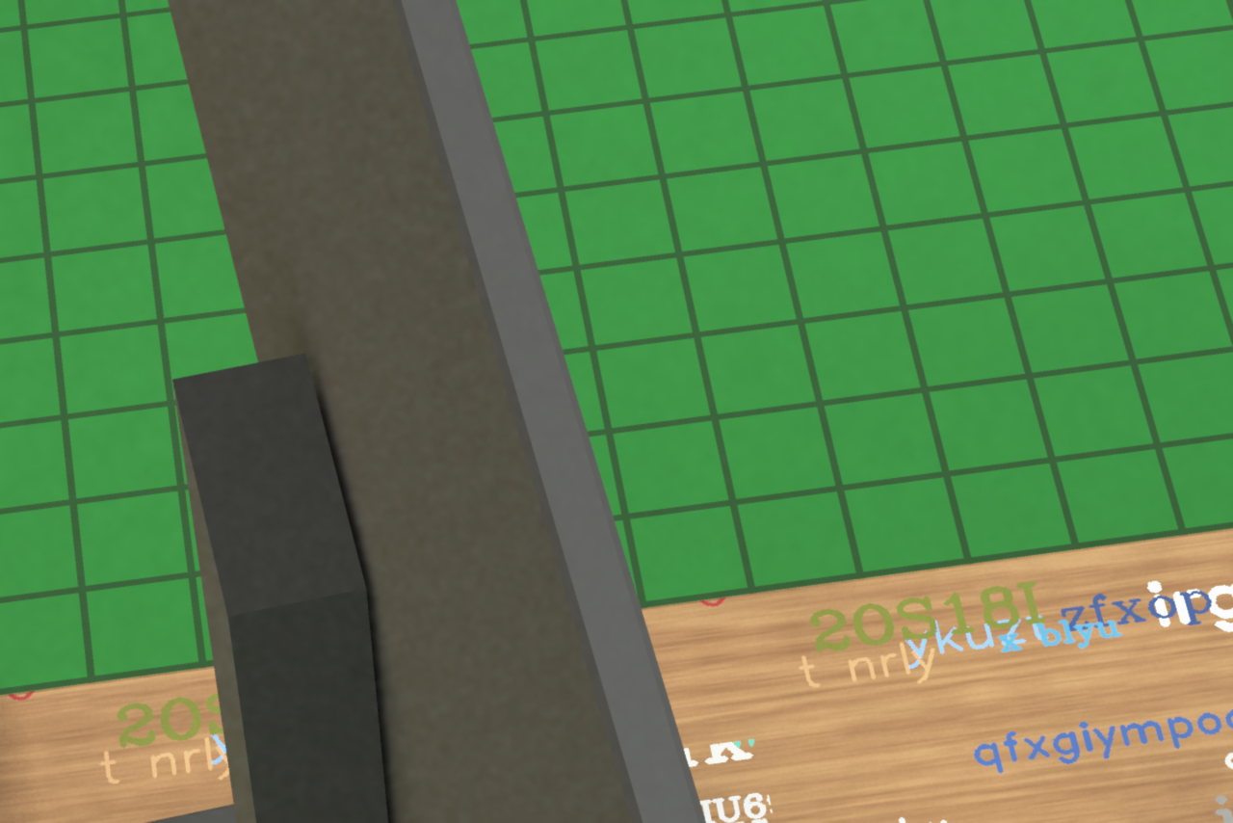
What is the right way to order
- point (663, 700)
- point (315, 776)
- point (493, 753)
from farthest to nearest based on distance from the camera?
point (315, 776) > point (493, 753) > point (663, 700)

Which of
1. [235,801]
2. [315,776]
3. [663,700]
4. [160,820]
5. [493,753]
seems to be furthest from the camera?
[160,820]

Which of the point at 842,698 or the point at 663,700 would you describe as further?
the point at 842,698

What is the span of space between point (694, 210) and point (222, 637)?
1.51 meters

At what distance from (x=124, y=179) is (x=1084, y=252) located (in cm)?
50.6

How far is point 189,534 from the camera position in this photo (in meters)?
2.20

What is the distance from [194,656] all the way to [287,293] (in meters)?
1.31

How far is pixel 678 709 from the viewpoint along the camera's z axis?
1.11m

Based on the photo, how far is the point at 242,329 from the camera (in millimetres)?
2281

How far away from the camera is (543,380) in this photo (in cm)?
53.1

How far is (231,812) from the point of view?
107.8cm

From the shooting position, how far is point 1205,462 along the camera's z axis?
2.22 metres

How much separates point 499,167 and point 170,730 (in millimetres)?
573

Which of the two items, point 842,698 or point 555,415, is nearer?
point 555,415

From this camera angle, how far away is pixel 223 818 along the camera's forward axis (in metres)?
1.08

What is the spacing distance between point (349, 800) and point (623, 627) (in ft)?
1.11

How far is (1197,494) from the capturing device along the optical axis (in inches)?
87.01

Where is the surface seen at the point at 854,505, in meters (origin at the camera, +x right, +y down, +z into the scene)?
(0.119, 0.047, 2.208)

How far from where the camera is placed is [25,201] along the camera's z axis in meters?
2.33

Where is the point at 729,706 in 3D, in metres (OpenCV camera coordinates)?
(0.028, 0.074, 1.108)

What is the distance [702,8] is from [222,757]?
53.42 inches

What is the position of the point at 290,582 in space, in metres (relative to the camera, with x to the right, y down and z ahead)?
(-0.058, 0.030, 0.789)

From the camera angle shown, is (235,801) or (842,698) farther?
(842,698)
